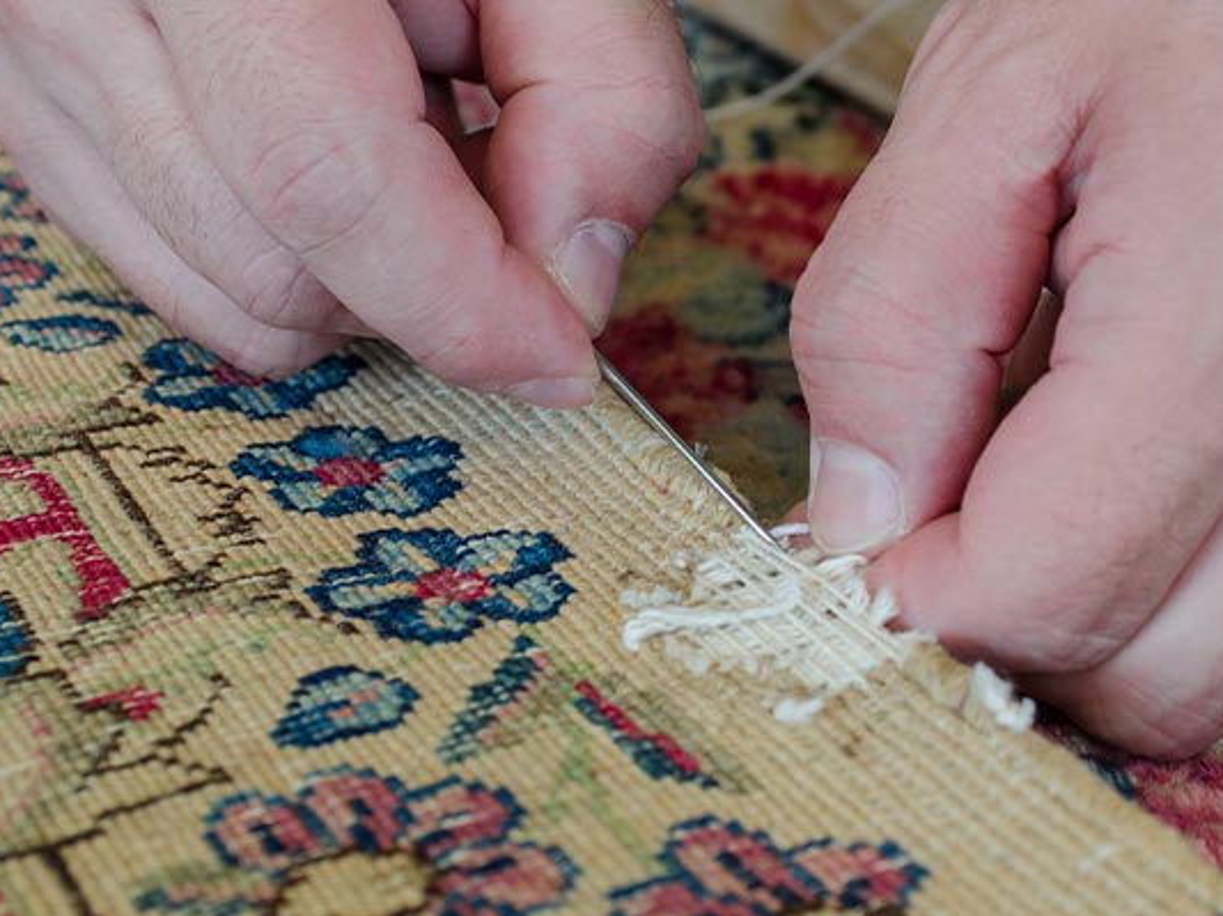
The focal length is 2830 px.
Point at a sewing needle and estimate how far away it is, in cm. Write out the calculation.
Pixel: (682, 448)
Edges: (595, 352), (781, 549)
Size in pixels = sqrt((781 - 595)^2 + (549 - 352)^2) = 271 px
Actual size ≈ 3.6 cm
Distance from the camera = focal length * actual size / size in pixels = 2830 * 3.6 / 271 = 37.6 cm
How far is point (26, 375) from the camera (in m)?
0.40
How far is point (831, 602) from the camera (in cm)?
33.3
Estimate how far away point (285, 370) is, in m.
0.40
